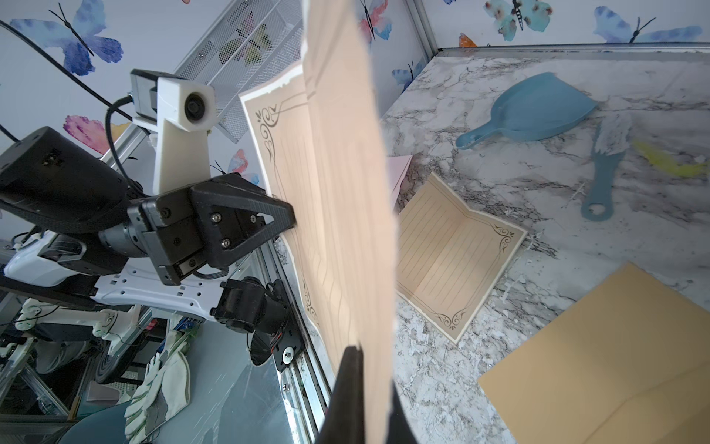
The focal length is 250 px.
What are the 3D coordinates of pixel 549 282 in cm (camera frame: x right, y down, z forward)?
(25.0, 7.5, 32.1)

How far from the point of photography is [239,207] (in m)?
0.183

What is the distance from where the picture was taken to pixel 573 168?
1.208 feet

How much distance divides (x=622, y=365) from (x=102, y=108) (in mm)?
899

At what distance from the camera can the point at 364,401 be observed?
0.217ft

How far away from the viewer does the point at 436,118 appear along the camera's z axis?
0.596 meters

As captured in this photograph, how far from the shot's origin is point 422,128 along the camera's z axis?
0.607m

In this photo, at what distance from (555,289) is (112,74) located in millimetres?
837

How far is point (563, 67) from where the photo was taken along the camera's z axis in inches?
18.25

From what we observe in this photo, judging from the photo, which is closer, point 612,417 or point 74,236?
point 74,236

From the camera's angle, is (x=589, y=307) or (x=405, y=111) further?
(x=405, y=111)

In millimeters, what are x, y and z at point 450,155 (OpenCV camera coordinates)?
(195, -126, 515)

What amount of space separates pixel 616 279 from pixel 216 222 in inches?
16.65

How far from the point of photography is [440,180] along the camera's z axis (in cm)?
41.6

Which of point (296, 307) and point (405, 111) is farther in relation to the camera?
point (405, 111)

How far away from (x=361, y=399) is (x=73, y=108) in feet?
2.420

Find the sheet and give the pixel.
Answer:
(345, 172)

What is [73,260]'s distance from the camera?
0.212 metres
